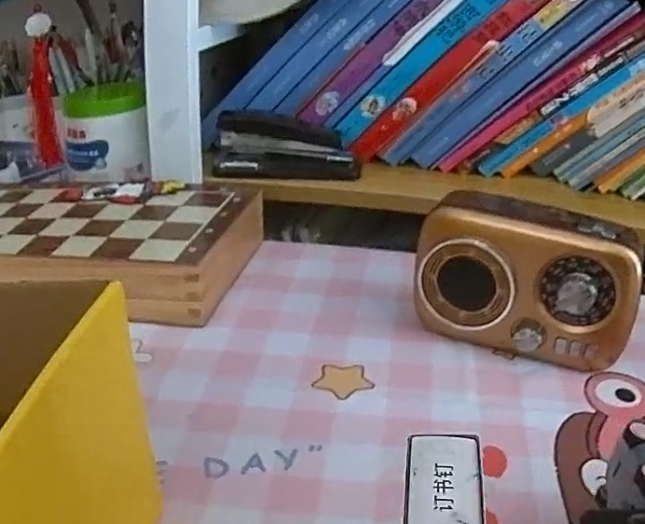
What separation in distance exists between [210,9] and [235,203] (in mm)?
169

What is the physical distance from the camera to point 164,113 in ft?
1.821

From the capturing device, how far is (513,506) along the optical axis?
12.05 inches

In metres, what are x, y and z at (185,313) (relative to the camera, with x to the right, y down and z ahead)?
(-0.089, 0.031, 0.450)

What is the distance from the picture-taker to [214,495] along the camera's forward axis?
31.6 centimetres

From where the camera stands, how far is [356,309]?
475 mm

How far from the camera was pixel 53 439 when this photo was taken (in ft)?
0.674

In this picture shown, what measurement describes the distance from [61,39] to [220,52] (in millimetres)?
280

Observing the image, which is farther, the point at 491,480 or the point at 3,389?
the point at 491,480

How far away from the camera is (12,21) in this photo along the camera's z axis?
2.748ft

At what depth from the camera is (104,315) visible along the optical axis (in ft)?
0.807

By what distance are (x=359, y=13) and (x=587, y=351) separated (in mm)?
354

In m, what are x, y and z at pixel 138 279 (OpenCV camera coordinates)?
(-0.120, 0.008, 0.446)

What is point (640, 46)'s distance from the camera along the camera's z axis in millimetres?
533

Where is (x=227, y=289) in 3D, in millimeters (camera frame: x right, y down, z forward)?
(-68, 18, 499)

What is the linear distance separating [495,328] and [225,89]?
355mm

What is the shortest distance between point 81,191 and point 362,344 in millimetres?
287

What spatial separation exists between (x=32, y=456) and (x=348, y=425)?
0.202 meters

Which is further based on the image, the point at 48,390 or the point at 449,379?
the point at 449,379

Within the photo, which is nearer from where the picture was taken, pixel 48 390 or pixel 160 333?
pixel 48 390

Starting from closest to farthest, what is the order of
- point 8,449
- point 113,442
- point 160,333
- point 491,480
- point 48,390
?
point 8,449
point 48,390
point 113,442
point 491,480
point 160,333

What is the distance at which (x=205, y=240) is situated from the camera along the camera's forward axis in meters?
0.468

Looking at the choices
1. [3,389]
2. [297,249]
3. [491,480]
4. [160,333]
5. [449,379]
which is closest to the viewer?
[3,389]
